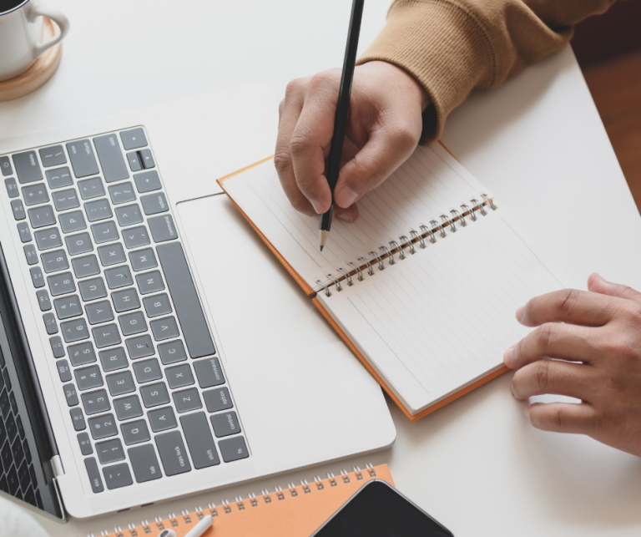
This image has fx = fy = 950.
Give me the difference in range between the spot at (527, 60) and the spot at (151, 432), the first being farther. In mm, please.
143 mm
what depth is the space bar key near (185, 300) at
In mm, please.
696 mm
Let me check the distance from the spiral notebook near (409, 274) to the space bar key near (185, 300). In mm, please.
166 mm
